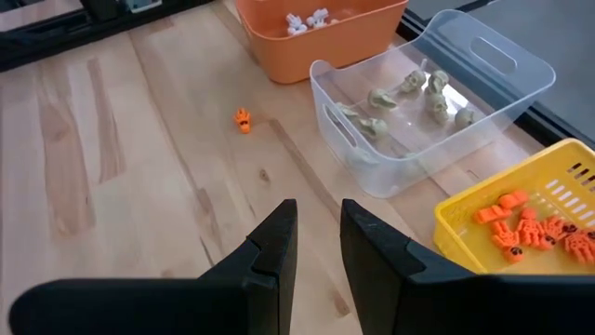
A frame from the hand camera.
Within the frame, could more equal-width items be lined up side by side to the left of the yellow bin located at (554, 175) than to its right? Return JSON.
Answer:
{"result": "yes"}
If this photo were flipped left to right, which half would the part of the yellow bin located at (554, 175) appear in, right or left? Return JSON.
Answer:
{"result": "left"}
